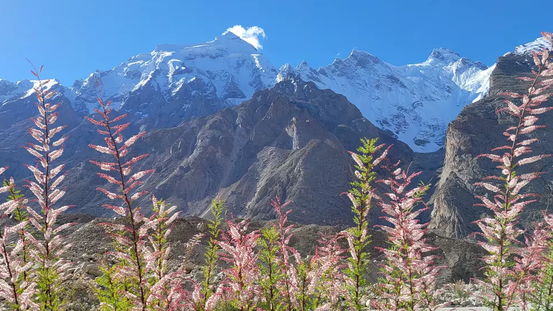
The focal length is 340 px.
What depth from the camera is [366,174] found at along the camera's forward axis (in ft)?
15.2

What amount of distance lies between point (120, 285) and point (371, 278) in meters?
19.3

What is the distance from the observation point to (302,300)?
14.6 ft

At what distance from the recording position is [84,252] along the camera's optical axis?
17.0 m

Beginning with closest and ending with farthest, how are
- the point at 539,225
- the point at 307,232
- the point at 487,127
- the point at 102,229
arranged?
the point at 539,225, the point at 102,229, the point at 307,232, the point at 487,127

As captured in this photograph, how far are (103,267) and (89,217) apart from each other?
24513 millimetres

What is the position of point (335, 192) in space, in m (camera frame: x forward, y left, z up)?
(70.57, -12.59, -7.90)

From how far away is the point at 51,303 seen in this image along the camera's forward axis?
4389mm

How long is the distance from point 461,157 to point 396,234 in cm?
7084

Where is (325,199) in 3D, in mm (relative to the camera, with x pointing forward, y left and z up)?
(68629, -10153, -8951)

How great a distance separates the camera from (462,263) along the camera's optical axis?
25534 mm

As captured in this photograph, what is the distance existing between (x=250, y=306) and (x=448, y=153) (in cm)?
7615

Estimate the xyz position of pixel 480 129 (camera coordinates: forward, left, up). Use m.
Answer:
(69.37, -42.74, 5.39)

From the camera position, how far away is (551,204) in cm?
4959

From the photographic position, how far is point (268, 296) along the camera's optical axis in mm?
4215

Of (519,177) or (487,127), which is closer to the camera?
(519,177)

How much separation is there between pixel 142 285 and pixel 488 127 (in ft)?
263

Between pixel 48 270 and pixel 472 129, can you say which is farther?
pixel 472 129

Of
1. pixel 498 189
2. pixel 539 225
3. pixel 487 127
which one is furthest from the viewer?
pixel 487 127

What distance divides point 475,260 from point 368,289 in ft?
86.9

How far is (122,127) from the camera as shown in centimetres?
333

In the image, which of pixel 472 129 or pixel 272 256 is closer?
pixel 272 256

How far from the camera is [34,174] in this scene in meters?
4.17
